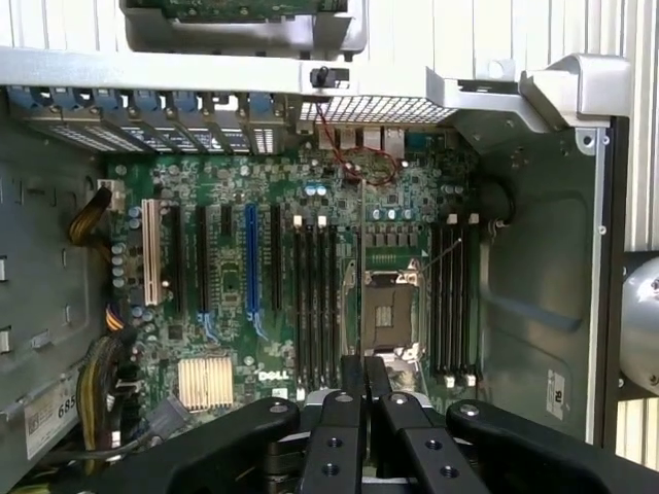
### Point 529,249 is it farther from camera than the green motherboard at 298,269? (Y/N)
N

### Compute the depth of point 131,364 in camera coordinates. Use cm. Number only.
34.4

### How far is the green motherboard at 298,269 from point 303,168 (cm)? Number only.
8.8

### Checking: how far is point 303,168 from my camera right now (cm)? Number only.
35.1

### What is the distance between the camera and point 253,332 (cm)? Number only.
35.5

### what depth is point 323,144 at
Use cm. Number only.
34.3

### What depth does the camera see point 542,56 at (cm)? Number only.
39.3

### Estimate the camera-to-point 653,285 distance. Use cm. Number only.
39.3

